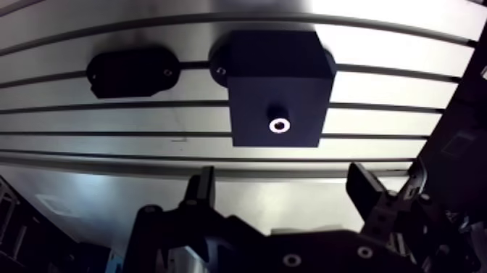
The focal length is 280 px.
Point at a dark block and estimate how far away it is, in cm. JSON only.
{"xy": [275, 79], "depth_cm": 18.4}
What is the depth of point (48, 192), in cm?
48.4
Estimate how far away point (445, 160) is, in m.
1.856
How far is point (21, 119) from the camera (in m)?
0.337
